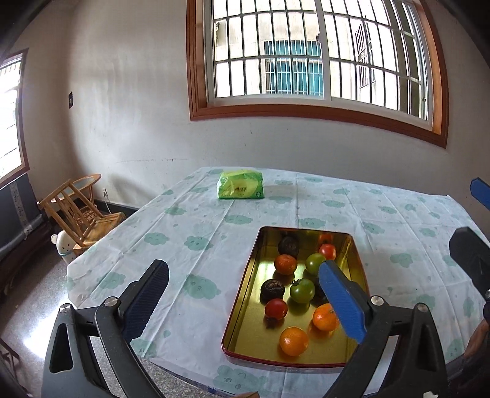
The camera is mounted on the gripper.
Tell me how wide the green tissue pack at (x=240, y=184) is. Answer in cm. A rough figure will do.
8 cm
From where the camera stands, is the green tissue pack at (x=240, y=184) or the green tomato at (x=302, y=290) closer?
The green tomato
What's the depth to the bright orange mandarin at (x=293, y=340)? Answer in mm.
172 mm
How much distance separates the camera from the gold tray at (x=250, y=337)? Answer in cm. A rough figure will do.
20 cm
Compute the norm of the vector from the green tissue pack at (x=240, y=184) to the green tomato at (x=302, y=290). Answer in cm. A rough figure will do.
36 cm
